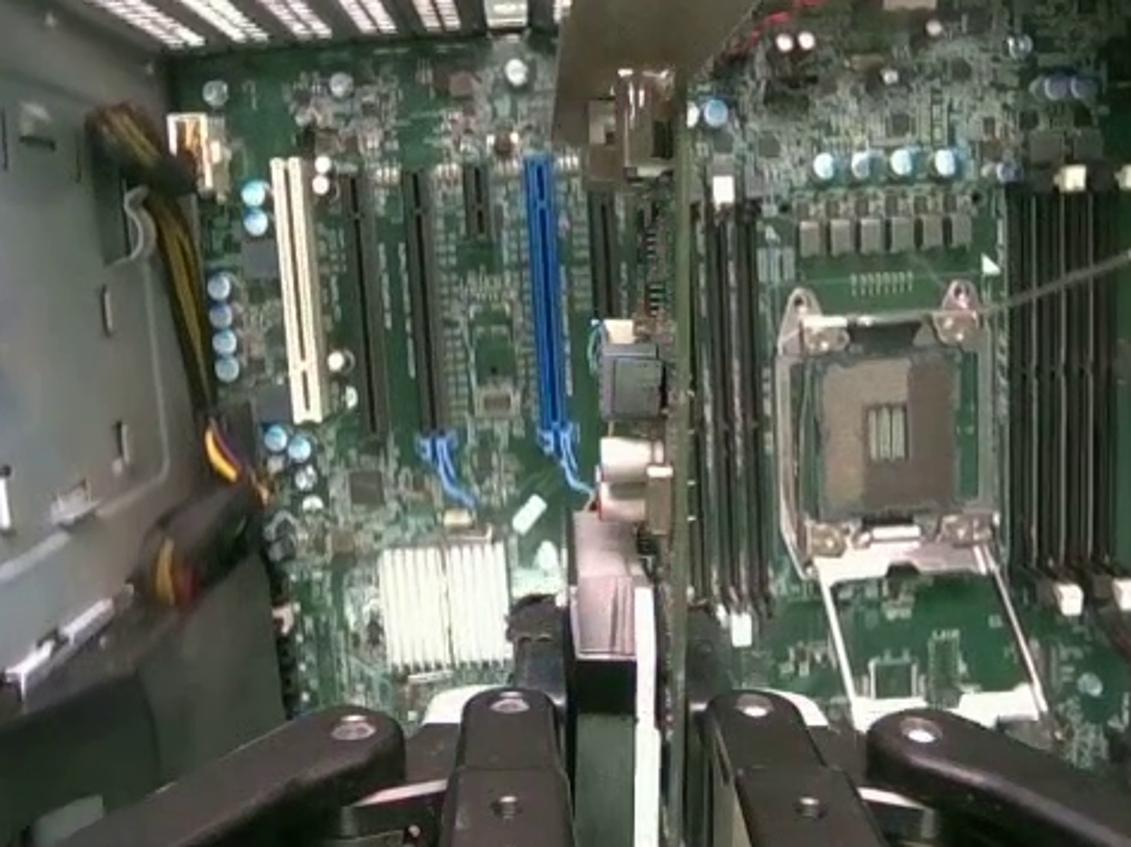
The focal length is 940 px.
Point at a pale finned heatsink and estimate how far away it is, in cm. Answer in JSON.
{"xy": [445, 600], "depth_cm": 32.5}
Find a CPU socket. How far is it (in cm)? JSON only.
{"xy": [891, 435], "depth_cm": 32.7}
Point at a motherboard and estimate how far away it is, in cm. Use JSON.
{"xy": [445, 375], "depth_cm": 32.0}
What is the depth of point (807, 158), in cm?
31.6
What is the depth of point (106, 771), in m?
0.209
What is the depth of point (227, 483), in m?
0.271
